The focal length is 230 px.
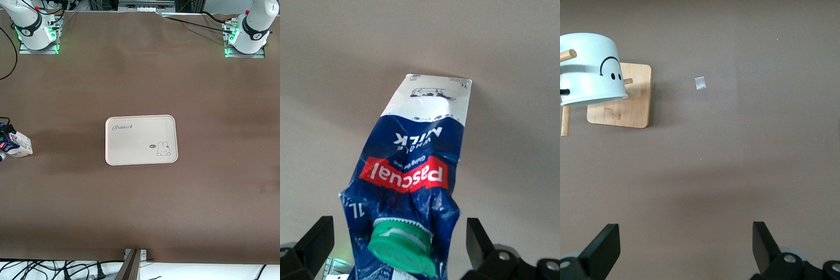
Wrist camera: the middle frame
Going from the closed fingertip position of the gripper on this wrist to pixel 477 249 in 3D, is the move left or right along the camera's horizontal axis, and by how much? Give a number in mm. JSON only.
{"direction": "right", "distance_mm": 44}

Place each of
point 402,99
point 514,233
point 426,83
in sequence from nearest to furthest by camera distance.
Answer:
1. point 402,99
2. point 426,83
3. point 514,233

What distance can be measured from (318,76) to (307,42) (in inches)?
1.60

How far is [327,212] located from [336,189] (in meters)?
0.081

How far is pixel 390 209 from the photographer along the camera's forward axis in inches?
4.29

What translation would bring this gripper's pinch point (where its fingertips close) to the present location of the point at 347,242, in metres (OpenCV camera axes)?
(-0.148, 0.169, 0.334)

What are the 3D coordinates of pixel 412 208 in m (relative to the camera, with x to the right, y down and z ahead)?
(-0.004, 0.033, 0.110)

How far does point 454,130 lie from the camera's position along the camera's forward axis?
0.489 ft

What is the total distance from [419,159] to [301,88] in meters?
0.241

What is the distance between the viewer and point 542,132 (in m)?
0.267

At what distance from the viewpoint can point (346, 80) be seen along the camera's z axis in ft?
0.908

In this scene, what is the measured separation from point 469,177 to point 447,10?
21.4 cm

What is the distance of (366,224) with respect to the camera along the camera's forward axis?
11.2cm

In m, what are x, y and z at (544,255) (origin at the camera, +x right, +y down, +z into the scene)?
(0.220, 0.203, 0.394)

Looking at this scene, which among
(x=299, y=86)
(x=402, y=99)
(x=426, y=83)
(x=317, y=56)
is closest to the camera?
(x=402, y=99)

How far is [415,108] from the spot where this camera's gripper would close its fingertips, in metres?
0.087

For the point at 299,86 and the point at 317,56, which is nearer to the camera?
the point at 317,56

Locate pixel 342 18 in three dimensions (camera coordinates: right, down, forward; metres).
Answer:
(-0.082, -0.129, 0.237)

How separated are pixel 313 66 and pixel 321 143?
11.9 cm

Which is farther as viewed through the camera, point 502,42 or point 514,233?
point 514,233

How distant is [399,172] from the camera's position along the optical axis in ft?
0.431

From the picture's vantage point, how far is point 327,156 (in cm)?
35.7

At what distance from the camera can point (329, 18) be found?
23.9 cm

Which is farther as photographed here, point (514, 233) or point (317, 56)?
point (514, 233)

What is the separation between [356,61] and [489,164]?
21.4 cm

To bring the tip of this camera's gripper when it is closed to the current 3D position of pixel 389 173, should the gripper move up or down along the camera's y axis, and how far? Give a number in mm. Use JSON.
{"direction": "up", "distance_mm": 42}

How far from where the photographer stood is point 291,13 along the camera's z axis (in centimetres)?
24.3
